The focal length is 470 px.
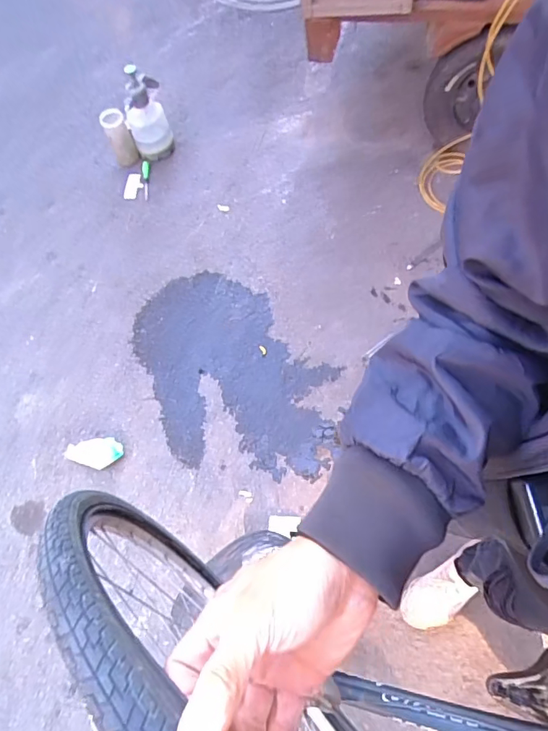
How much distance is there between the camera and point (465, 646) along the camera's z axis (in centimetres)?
118.8

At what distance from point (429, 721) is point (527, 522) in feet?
1.938

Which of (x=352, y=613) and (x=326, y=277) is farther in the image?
(x=326, y=277)

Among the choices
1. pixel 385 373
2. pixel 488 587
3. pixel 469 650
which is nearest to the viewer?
pixel 385 373

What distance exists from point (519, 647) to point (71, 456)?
130.0cm

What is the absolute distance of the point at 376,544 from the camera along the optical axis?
28.4 centimetres

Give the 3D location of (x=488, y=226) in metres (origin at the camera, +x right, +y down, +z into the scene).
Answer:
(0.122, -0.079, 0.268)

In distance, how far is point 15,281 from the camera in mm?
1625

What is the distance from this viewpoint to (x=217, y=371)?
1.506 metres

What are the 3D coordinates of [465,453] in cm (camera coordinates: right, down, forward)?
(12.0, 5.5, 29.5)

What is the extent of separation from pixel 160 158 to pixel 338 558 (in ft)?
5.974

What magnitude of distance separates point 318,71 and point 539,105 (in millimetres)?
2140

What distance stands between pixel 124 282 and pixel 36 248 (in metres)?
0.341

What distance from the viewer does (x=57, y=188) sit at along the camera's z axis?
5.700 feet

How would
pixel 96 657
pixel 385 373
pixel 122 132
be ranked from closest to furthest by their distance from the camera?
pixel 96 657
pixel 385 373
pixel 122 132

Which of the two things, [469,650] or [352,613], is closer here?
[352,613]

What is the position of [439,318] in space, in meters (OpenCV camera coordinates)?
(0.117, -0.033, 0.334)

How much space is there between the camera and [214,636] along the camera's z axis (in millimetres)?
290

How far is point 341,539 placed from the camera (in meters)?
0.282

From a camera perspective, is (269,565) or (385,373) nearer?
(269,565)

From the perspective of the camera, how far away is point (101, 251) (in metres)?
1.667

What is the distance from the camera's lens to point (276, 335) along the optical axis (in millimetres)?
1560

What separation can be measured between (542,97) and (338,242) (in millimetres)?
1510
